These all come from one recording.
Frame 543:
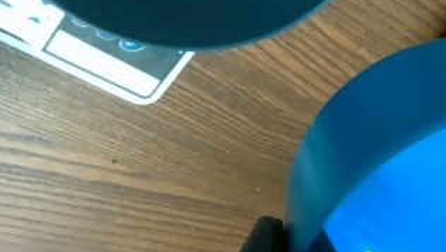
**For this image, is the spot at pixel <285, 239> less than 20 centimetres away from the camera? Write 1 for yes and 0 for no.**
1

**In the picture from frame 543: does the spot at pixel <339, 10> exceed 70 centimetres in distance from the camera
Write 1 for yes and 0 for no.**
0

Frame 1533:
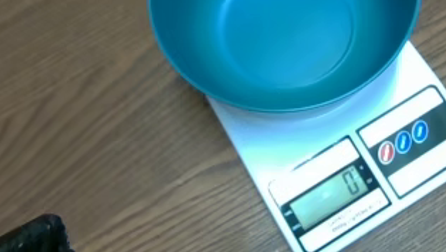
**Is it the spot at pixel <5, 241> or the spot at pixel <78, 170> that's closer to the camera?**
The spot at pixel <5, 241>.

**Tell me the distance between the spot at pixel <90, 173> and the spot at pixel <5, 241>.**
29.5 centimetres.

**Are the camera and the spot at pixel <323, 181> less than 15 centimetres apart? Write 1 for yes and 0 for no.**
0

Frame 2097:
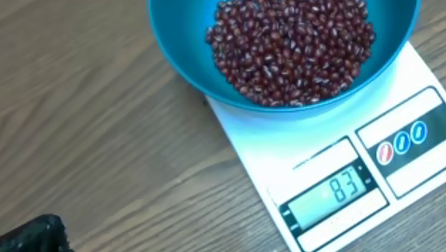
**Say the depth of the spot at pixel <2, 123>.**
40.3 centimetres.

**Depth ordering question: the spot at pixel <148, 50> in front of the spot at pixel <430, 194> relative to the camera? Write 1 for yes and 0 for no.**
0

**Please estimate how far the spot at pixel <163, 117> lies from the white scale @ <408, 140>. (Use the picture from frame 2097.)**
18.7 centimetres.

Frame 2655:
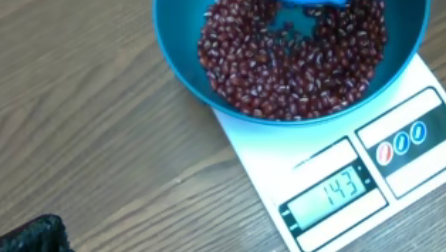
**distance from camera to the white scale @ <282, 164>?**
32.6 centimetres.

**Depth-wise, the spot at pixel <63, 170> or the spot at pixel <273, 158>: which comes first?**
The spot at pixel <273, 158>.

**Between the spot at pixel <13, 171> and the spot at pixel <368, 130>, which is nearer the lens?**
The spot at pixel <368, 130>.

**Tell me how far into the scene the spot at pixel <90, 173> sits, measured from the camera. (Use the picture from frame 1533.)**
37.6 centimetres.

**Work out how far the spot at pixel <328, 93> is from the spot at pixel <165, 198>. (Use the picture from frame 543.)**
14.8 centimetres.

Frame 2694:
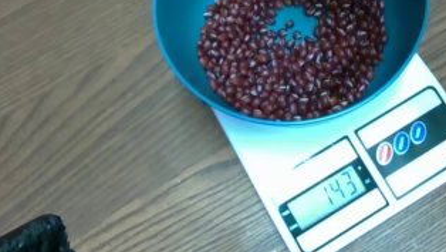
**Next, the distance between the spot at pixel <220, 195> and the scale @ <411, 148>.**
14.1 centimetres.

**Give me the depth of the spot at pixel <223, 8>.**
33.2 centimetres.

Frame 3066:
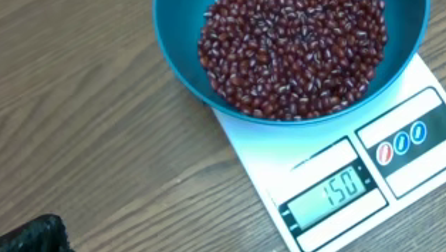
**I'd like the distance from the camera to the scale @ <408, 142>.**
31.2 centimetres.

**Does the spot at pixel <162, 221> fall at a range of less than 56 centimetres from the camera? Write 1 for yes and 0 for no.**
1

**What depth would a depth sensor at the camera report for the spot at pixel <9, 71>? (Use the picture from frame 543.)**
29.3 centimetres.

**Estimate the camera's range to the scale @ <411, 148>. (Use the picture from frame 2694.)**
31.2 centimetres.

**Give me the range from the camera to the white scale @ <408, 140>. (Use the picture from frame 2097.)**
31.3 centimetres.

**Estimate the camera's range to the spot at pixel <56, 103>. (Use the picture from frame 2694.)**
39.8 centimetres.

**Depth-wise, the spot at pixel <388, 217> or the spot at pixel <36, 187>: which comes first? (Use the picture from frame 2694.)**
The spot at pixel <388, 217>.

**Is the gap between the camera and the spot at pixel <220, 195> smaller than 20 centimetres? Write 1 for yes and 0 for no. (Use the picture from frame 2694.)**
0

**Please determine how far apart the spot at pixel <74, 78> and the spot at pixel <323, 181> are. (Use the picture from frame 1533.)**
22.2 centimetres.

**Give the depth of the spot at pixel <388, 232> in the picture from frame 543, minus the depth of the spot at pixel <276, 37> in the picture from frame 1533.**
-20.8 centimetres.

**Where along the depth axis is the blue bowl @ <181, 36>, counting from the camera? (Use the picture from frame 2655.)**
30.8 centimetres.

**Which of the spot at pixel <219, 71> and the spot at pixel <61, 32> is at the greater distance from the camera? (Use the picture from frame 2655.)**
The spot at pixel <61, 32>.

